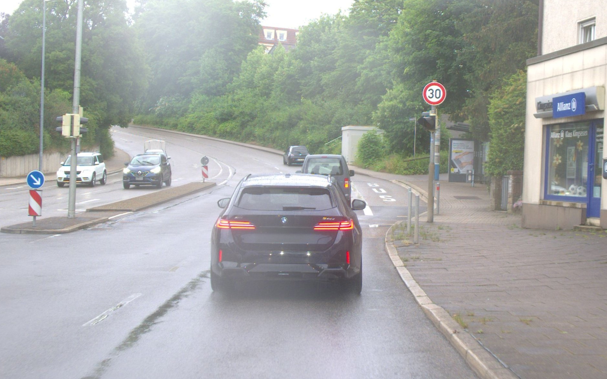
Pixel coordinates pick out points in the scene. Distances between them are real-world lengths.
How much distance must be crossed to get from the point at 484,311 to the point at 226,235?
3171mm

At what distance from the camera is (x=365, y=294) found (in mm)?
12772

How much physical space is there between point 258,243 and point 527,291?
3.42 m

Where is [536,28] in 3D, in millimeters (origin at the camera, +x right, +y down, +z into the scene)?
(9776, -6705, 46221)

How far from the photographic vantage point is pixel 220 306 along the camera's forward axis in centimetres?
1226

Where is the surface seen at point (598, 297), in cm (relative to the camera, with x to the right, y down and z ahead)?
(336, 122, 1257)

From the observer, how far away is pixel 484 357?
8.57m

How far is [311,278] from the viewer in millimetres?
12547

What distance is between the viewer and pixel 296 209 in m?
12.6

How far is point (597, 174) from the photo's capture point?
73.2ft

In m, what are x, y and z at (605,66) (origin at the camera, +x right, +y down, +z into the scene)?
(5.97, -2.43, 21.83)

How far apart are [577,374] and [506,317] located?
307cm

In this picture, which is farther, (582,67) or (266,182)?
(582,67)

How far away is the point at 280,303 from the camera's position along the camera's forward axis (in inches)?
493

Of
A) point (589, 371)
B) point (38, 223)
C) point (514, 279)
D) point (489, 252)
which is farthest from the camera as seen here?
point (38, 223)

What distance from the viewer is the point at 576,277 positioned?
47.8 ft

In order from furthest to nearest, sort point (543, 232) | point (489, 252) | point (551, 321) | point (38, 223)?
point (38, 223) → point (543, 232) → point (489, 252) → point (551, 321)

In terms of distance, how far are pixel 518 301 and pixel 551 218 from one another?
40.5ft

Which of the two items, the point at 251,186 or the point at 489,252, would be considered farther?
the point at 489,252

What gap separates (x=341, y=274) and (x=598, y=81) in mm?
11637

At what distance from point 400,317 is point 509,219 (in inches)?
678

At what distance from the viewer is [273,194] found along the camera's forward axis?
41.2 feet

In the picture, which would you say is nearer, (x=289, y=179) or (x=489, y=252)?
(x=289, y=179)
